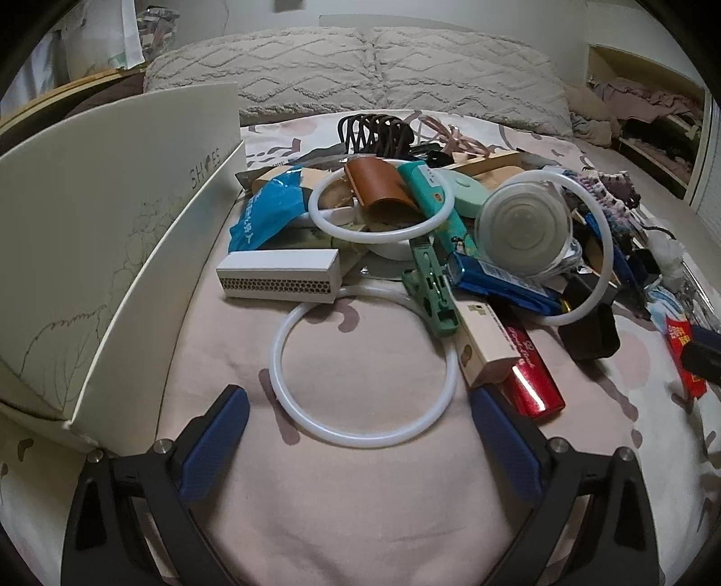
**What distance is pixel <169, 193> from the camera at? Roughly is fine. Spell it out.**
eleven centimetres

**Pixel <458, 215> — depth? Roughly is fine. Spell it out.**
fourteen centimetres

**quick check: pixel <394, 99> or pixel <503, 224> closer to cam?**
pixel <503, 224>

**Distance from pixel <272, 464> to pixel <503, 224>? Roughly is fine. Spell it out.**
fifteen centimetres

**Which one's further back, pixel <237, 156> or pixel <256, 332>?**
pixel <237, 156>

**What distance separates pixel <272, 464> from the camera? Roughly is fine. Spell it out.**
nine centimetres

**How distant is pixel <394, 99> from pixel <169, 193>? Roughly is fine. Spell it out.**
sixty-seven centimetres

